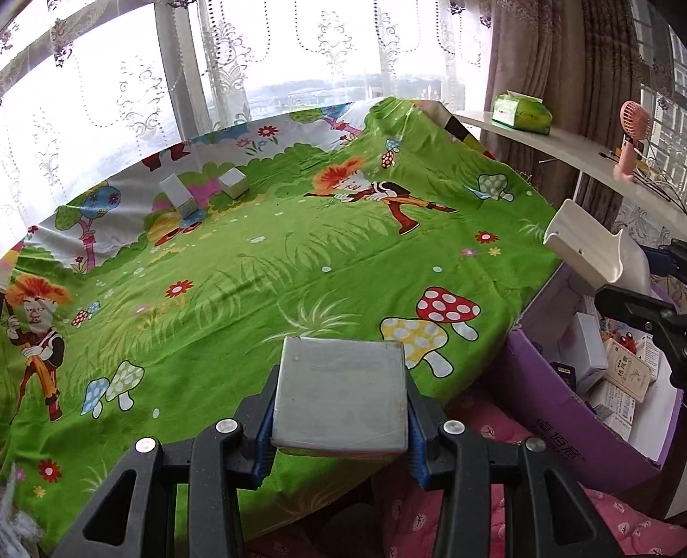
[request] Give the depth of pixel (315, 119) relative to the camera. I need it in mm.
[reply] 610mm
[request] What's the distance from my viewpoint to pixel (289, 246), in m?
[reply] 0.356m
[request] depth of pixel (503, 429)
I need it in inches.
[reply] 8.4in
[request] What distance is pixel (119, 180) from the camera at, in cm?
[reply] 43.6cm
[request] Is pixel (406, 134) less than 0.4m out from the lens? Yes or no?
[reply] No
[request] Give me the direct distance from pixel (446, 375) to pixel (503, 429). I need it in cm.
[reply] 9.5cm
